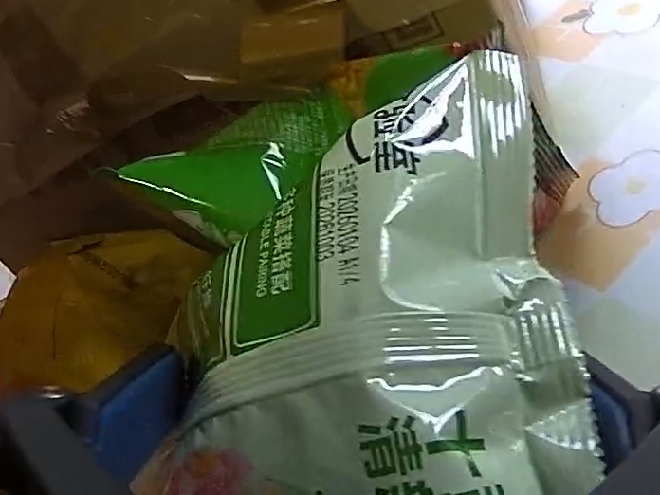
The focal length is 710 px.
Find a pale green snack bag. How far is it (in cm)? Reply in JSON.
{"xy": [383, 345], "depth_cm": 10.5}
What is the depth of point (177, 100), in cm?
26.4
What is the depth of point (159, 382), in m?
0.12
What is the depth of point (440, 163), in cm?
12.5
